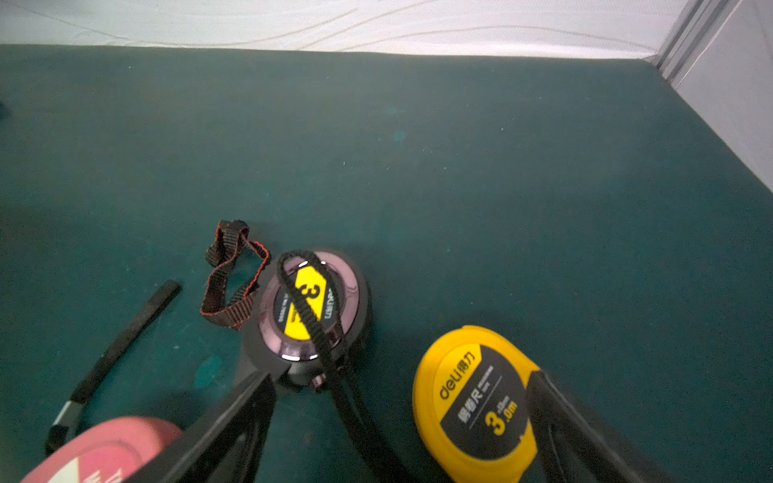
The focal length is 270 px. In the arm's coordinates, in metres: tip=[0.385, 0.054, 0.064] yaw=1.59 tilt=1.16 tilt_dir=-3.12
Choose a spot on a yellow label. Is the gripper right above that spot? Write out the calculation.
Yellow label: pixel (457, 366)
Going straight down, the gripper lands at: (394, 416)
Error right in the picture ≈ 0.027 m
Error up in the picture ≈ 0.012 m
Picture right, in the arm's axes = (cos(yaw), sin(yaw)) = (cos(1.59), sin(1.59)) = (-0.019, 1.000)
Picture up, in the arm's axes = (-sin(yaw), cos(yaw)) = (-1.000, -0.019)
Move = error right × picture right + error up × picture up = 0.027 × (-0.019, 1.000) + 0.012 × (-1.000, -0.019) = (-0.013, 0.027) m
Target = tip + move = (0.385, 0.054) + (-0.013, 0.027) = (0.372, 0.081) m
Distance to move = √((-0.013)² + 0.027²) = 0.030 m
Lined up (within 0.02 m)? 0.030 ≥ 0.02, so no
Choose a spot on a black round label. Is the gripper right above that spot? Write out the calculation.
Black round label: pixel (484, 421)
Going straight down, the gripper lands at: (394, 416)
Error right in the picture ≈ 0.035 m
Error up in the picture ≈ -0.006 m
Picture right, in the arm's axes = (cos(yaw), sin(yaw)) = (cos(1.59), sin(1.59)) = (-0.019, 1.000)
Picture up, in the arm's axes = (-sin(yaw), cos(yaw)) = (-1.000, -0.019)
Move = error right × picture right + error up × picture up = 0.035 × (-0.019, 1.000) + (-0.006) × (-1.000, -0.019) = (0.005, 0.035) m
Target = tip + move = (0.385, 0.054) + (0.005, 0.035) = (0.390, 0.089) m
Distance to move = √(0.005² + 0.035²) = 0.035 m
Lined up (within 0.02 m)? 0.035 ≥ 0.02, so no
